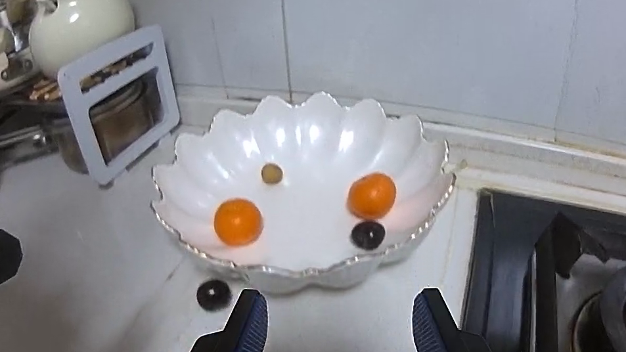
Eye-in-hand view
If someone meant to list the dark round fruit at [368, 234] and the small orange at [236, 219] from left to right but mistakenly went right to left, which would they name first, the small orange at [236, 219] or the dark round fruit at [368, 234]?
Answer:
the dark round fruit
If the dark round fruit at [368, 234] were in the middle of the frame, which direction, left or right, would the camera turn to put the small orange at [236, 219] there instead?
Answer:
left
